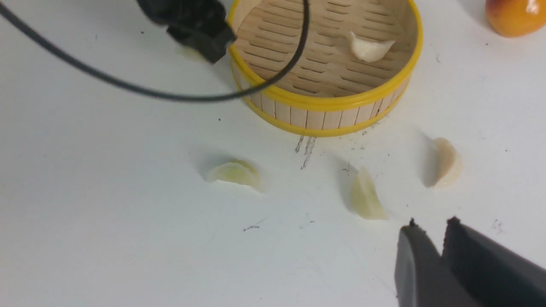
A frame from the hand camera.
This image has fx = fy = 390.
<question>Can you see whether the surface at [481, 34] or the surface at [374, 209] is farther from the camera? Tell me briefly.</question>
<answer>The surface at [481, 34] is further.</answer>
<question>Measure the straight-line distance from the surface at [157, 70] to the surface at [481, 34]. Give it in cm. Tell me briefly.</question>
<answer>They're about 42.5 cm apart.</answer>
<question>Would you say the surface at [377, 137] sits under 20 cm away from the camera?</question>
<answer>no</answer>
<question>Find the distance between the surface at [513, 156] and the camera. Give it in cm. Tell me briefly.</question>
<answer>Its depth is about 43.1 cm.</answer>
<question>Is the surface at [315, 30] less than 30 cm away from where the picture was taken?</question>
<answer>no</answer>
